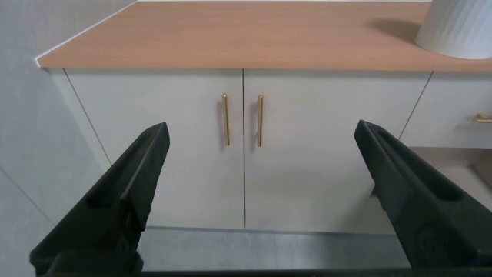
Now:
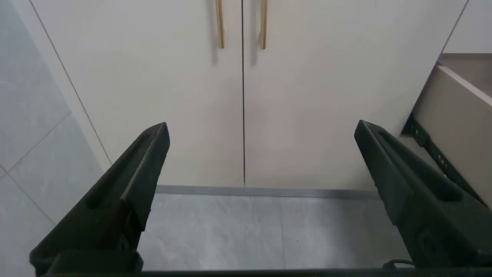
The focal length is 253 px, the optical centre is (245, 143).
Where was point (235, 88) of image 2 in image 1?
[238, 165]
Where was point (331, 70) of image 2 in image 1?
[313, 155]
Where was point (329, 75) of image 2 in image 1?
[311, 158]
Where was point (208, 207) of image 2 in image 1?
[215, 242]
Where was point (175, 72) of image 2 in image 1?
[191, 155]
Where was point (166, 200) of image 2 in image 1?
[179, 235]
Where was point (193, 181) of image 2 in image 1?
[202, 225]
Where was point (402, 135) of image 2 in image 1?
[373, 195]
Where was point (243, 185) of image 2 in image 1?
[243, 227]
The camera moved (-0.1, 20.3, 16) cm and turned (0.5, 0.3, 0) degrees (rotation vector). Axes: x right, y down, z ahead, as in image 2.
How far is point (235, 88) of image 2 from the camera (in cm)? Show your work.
Match in image 1: (238, 165)
Lens distortion: small
Corrected for the turn = (238, 165) rotated by (-0.5, -0.3, 0) degrees = (237, 167)
Shift in y = 167 - 88 = 79 px
Pixels from centre = 167 - 143 = 24 px
Depth = (focal length * move down - pixels from centre * move ahead) / shift = (253 * 20.3 - 24 * 16) / 79 = (5135.9 - 384) / 79 = 4751.9 / 79 = 60.2 cm
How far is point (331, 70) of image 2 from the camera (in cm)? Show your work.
Match in image 1: (313, 155)
Lens distortion: small
Corrected for the turn = (313, 155) rotated by (-0.5, -0.3, 0) degrees = (312, 157)
Shift in y = 157 - 70 = 87 px
Pixels from centre = 157 - 143 = 14 px
Depth = (focal length * move down - pixels from centre * move ahead) / shift = (253 * 20.3 - 14 * 16) / 87 = (5135.9 - 224) / 87 = 4911.9 / 87 = 56.5 cm
